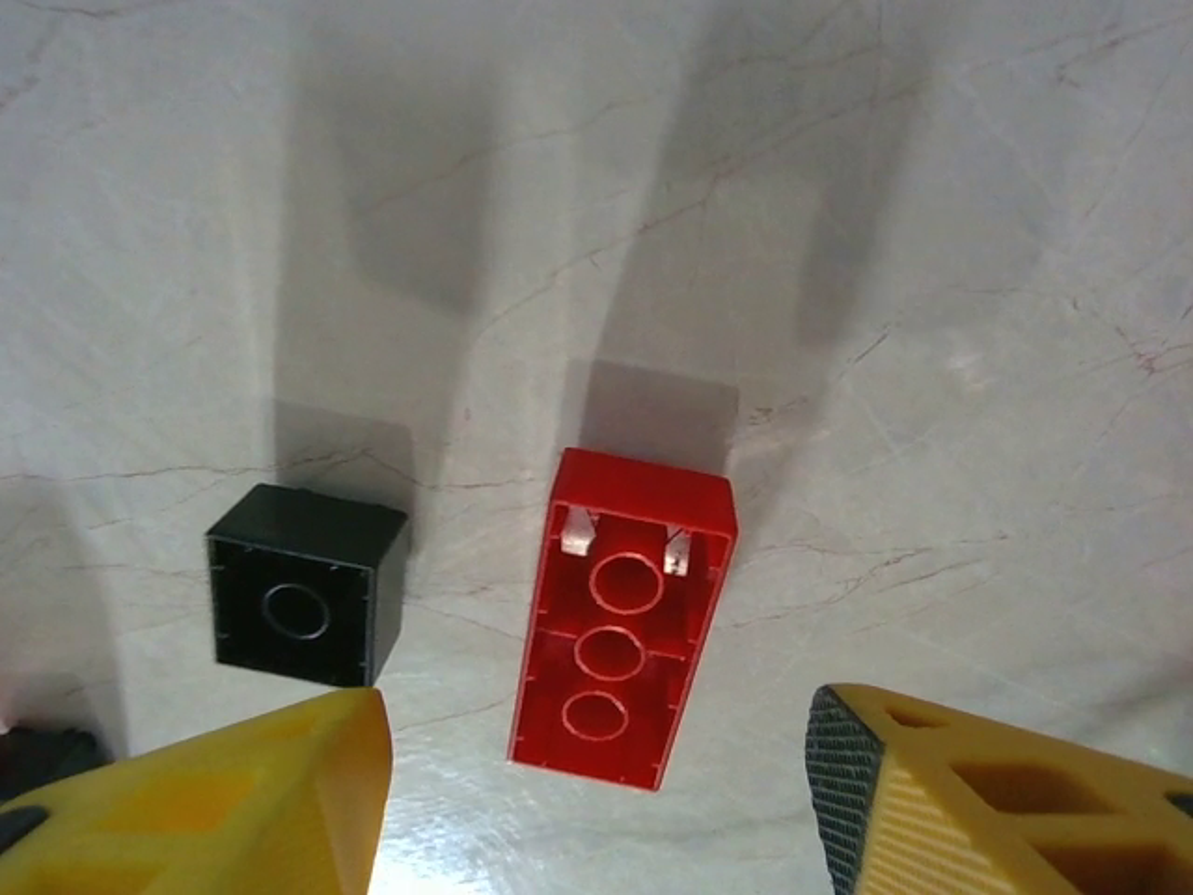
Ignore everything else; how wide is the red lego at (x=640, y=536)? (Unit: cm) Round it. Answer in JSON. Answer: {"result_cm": 3}
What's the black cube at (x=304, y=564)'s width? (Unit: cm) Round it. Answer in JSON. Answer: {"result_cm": 4}
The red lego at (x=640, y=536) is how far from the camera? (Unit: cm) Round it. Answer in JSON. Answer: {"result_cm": 13}
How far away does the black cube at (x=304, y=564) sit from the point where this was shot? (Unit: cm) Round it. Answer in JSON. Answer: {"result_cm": 13}
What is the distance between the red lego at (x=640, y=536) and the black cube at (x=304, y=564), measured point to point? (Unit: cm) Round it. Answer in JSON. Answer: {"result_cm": 6}
